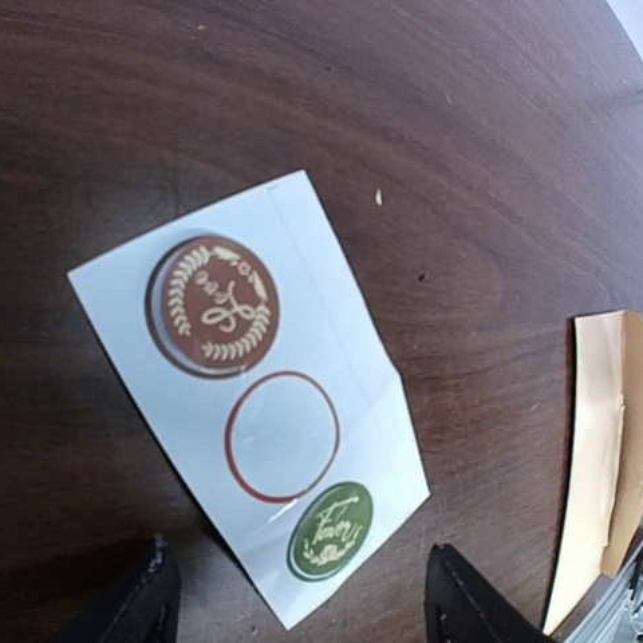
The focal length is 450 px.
Operator: If the green sticker located at x=330, y=532 and the brown sticker located at x=212, y=304 swapped places, which one would move rightward in the picture, the brown sticker located at x=212, y=304 or the green sticker located at x=330, y=532?
Robot: the brown sticker
Operator: Suppose the green sticker located at x=330, y=532 and the brown sticker located at x=212, y=304 switched positions. On which side of the green sticker located at x=330, y=532 would the brown sticker located at x=212, y=304 then be, left or right?
Robot: right
Operator: With y measured upward from the image's bottom edge, which of the green sticker located at x=330, y=532 or the brown sticker located at x=212, y=304 comes first when sorting by y ascending?
Robot: the green sticker
